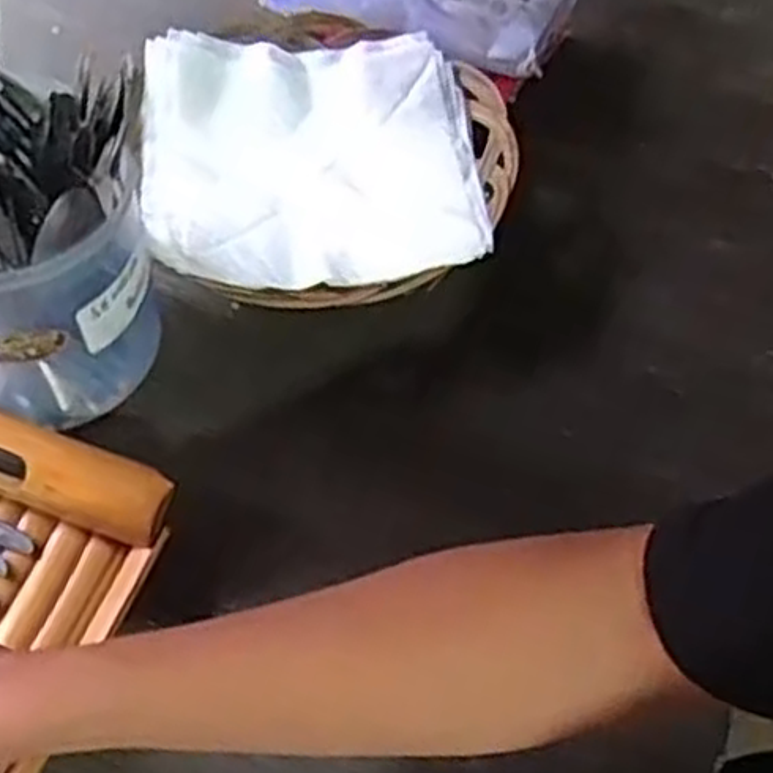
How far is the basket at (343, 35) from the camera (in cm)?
66.9
